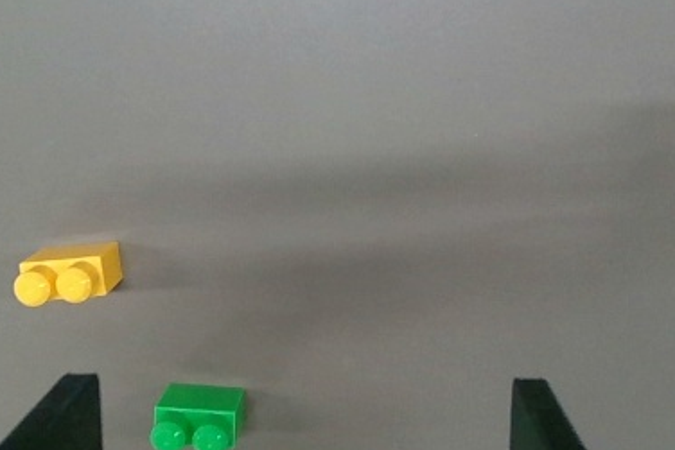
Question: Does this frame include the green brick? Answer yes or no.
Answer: yes

